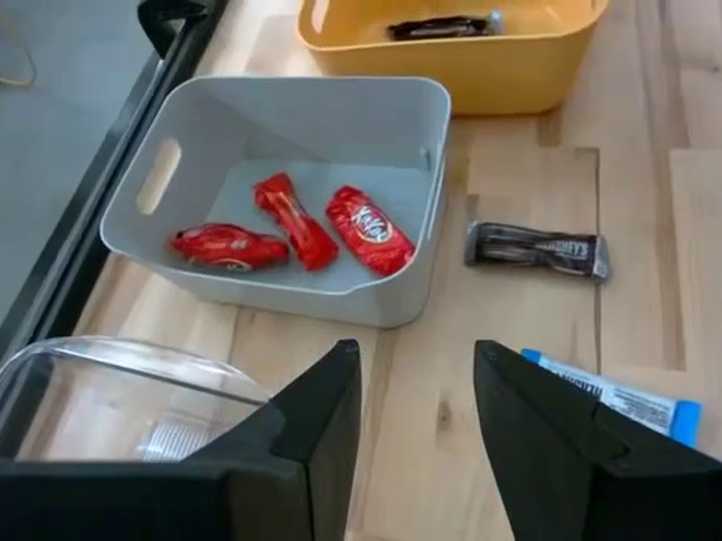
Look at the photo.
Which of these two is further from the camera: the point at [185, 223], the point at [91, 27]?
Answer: point at [91, 27]
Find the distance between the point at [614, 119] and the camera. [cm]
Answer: 34.1
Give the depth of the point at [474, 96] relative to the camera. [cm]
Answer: 34.1
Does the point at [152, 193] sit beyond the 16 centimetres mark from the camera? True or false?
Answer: True
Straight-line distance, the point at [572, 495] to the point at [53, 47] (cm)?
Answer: 270.9
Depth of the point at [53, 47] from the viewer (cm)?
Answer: 216.5
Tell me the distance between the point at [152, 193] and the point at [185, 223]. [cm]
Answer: 3.0
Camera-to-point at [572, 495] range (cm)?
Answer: 6.3
